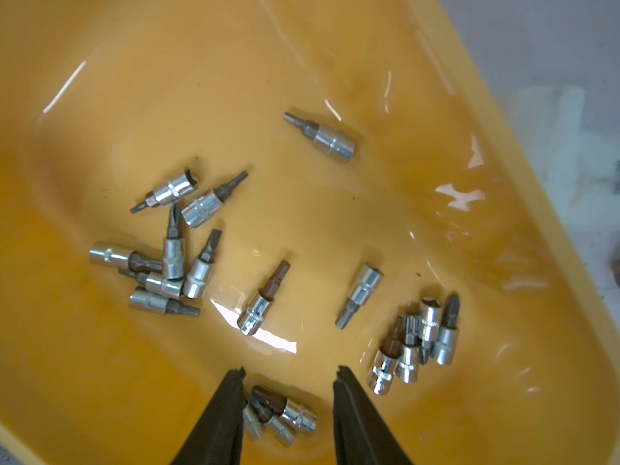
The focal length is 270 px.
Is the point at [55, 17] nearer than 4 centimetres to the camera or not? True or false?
false
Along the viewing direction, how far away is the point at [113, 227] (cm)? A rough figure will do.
approx. 13 centimetres
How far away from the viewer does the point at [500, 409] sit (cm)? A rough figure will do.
approx. 13 centimetres
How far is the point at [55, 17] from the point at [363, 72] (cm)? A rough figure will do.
approx. 11 centimetres
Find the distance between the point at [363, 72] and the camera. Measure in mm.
approx. 91 millimetres
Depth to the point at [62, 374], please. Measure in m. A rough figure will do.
approx. 0.10 metres
